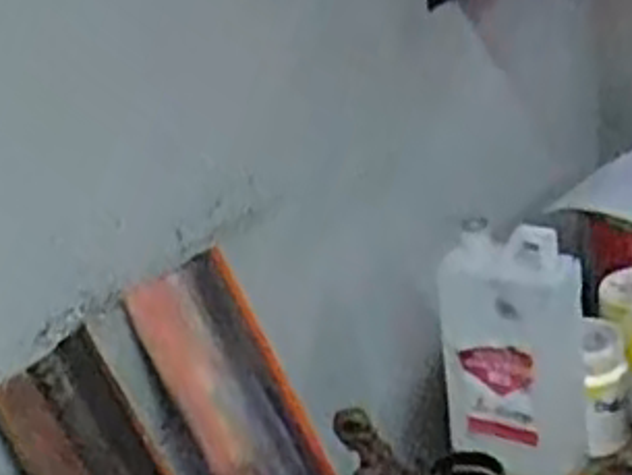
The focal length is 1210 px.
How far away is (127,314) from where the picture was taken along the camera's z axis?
0.801 m

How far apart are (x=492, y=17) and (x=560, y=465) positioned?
1.449ft

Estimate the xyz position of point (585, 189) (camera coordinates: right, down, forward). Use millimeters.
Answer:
(267, -47, 1228)

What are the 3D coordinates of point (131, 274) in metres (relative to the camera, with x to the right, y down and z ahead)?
(-0.125, 0.025, 0.812)

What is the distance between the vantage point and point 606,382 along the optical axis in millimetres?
989

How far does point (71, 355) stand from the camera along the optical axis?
0.752 m

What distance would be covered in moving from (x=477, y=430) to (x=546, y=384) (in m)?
0.068

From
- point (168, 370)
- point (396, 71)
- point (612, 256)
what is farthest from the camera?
point (396, 71)

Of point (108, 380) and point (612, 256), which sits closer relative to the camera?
point (108, 380)

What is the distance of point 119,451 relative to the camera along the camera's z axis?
74.6 cm

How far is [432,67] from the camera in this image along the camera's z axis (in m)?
1.305

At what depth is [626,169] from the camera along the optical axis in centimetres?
120.5

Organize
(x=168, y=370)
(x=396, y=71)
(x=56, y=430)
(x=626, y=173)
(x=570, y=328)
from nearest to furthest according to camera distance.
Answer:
(x=56, y=430)
(x=168, y=370)
(x=570, y=328)
(x=626, y=173)
(x=396, y=71)

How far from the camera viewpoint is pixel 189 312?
0.827 m

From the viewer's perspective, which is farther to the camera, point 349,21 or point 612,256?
point 349,21

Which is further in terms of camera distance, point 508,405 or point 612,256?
point 612,256

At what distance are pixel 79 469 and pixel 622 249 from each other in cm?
54.6

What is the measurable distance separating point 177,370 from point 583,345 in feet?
1.116

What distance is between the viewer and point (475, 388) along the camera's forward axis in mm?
971

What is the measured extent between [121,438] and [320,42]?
2.175 ft

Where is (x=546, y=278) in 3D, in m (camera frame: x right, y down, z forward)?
(0.171, 0.031, 0.921)

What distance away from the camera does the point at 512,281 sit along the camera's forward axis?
0.919m

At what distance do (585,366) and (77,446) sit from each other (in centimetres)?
43.8
